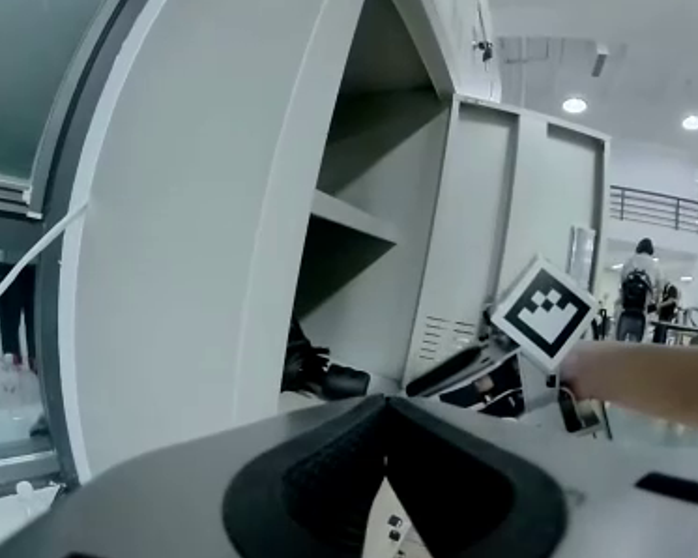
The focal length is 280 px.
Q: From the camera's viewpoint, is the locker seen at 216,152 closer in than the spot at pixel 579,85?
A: yes
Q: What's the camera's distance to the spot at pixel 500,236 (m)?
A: 0.345 m
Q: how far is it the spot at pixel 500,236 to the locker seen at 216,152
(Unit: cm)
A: 34.7 cm
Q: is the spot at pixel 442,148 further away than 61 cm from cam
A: no
